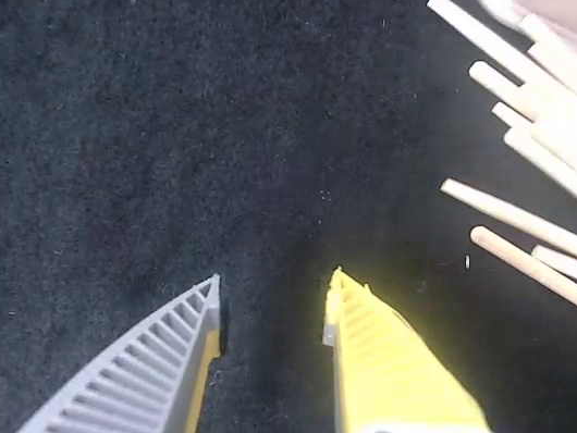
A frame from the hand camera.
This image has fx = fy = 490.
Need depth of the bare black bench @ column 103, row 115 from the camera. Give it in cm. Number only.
16.1
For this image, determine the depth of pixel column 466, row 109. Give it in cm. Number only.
16.6
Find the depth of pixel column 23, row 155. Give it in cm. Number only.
15.9
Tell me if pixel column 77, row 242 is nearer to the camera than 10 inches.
Yes
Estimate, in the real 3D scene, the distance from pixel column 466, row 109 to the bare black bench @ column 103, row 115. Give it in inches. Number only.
4.7
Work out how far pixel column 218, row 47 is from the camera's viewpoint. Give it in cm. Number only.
16.4
